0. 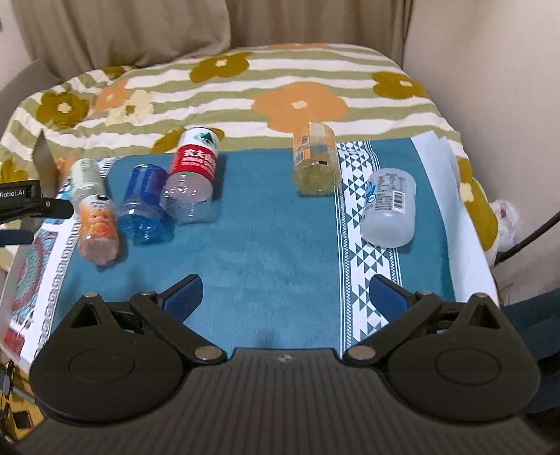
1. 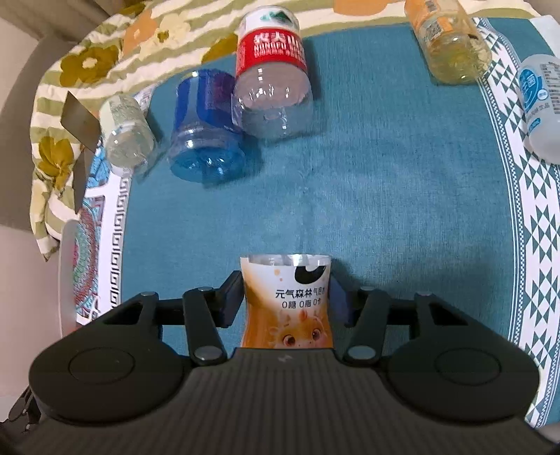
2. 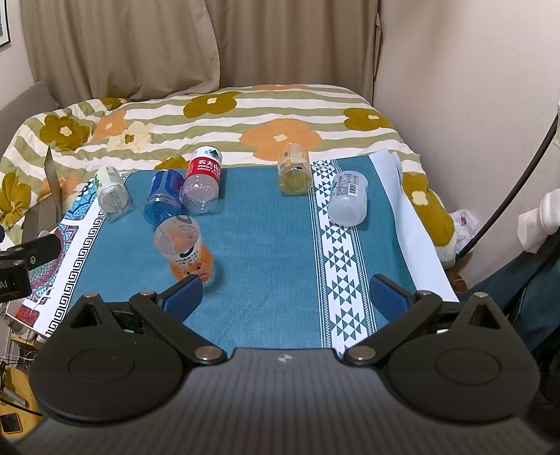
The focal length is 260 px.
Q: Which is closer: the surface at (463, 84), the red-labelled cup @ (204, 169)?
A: red-labelled cup @ (204, 169)
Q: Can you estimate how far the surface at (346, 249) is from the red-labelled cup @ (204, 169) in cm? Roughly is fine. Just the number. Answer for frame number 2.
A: 26
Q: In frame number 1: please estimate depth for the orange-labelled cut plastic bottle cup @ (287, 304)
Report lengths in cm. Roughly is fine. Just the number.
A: 12
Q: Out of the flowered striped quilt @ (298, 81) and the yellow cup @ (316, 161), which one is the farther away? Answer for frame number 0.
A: flowered striped quilt
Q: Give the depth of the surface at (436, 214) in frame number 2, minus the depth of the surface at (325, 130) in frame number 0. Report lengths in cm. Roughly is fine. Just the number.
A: 25
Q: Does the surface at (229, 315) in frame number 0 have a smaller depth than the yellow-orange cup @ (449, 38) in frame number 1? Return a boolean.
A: false
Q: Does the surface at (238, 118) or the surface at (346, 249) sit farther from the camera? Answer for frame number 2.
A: surface at (238, 118)
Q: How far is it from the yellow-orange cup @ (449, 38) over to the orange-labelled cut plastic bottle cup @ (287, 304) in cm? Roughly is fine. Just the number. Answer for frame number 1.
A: 21
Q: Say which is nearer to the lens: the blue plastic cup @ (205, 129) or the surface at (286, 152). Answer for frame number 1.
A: blue plastic cup @ (205, 129)
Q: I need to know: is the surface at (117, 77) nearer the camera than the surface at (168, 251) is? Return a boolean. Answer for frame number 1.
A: false
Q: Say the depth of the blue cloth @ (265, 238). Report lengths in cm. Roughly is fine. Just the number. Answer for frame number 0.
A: 30
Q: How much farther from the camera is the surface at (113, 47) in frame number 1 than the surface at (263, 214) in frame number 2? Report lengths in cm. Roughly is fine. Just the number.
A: 41
